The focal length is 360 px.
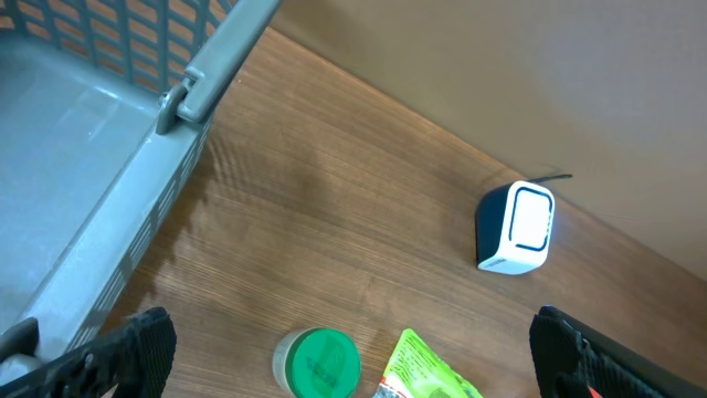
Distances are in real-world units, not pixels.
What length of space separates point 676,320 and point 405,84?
26.84 inches

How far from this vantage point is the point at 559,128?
1.712 feet

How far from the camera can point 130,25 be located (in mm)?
326

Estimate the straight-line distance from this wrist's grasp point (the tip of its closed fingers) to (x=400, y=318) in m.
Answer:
0.382

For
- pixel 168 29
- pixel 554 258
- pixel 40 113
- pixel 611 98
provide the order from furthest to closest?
pixel 554 258
pixel 611 98
pixel 40 113
pixel 168 29

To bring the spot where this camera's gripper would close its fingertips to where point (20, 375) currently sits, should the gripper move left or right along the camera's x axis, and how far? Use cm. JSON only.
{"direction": "left", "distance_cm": 8.9}

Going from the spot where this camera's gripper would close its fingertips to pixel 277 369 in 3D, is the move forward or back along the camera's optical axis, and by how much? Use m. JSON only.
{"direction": "forward", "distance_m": 0.254}

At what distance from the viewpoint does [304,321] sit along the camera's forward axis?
0.407 m

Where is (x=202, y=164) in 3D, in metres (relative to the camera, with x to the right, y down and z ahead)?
(-0.178, -0.042, 0.420)

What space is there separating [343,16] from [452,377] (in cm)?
47.4

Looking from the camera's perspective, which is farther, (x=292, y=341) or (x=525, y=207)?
(x=525, y=207)

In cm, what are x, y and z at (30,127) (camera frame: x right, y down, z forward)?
(-31.2, -7.0, 34.2)

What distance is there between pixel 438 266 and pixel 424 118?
0.240 meters

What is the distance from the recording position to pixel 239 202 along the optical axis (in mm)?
421

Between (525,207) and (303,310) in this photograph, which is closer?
(303,310)

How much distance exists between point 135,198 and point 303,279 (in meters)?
0.307

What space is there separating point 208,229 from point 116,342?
34.4cm

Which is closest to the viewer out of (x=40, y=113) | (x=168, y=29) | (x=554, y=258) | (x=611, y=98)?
(x=168, y=29)

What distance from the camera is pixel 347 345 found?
1.092 feet

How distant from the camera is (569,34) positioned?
0.400 metres

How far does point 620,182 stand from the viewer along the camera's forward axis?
1.906 feet

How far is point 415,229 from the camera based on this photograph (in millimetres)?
507

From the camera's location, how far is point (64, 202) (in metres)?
0.334

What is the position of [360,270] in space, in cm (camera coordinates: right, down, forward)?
(0.8, 8.9, 45.4)

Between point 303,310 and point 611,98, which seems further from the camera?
point 611,98

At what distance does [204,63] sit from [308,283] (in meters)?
0.314

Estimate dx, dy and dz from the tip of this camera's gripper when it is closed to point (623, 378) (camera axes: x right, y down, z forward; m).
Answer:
(0.049, -0.002, -0.032)
